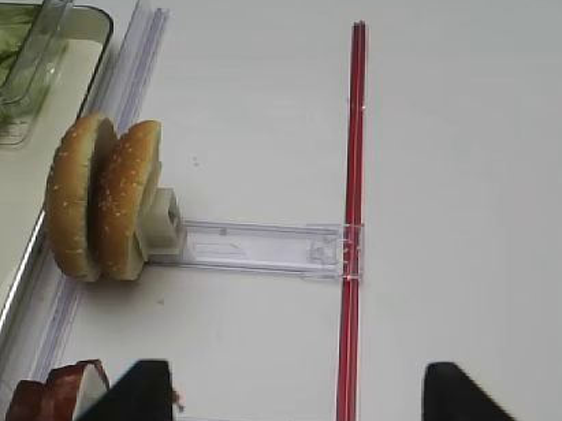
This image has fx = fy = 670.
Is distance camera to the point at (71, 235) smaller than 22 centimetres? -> no
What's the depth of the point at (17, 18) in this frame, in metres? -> 0.512 metres
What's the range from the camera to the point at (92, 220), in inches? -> 13.8 inches
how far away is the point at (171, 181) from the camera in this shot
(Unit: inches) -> 17.6 inches
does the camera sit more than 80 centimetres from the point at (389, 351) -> no
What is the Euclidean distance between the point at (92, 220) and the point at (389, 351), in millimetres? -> 175 millimetres
